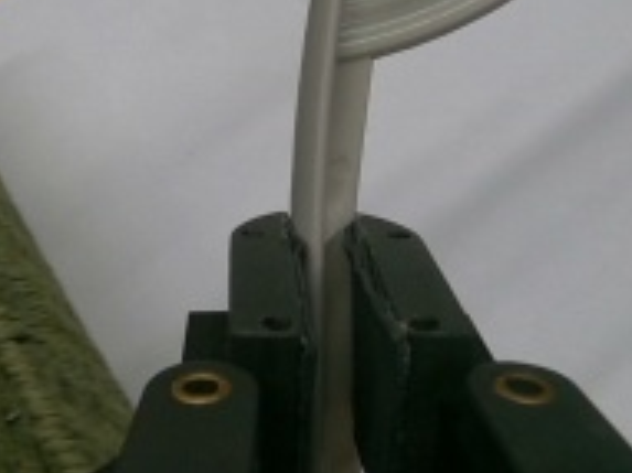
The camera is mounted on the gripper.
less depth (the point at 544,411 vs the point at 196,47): The point at 544,411
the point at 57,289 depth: 11.5 inches
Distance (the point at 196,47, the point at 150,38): 1.1 inches
